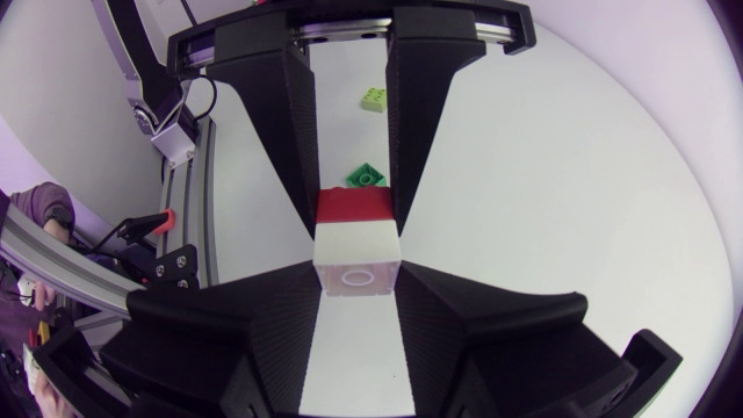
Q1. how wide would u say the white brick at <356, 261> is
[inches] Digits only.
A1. 1.3

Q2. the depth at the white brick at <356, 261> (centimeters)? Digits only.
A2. 9.9

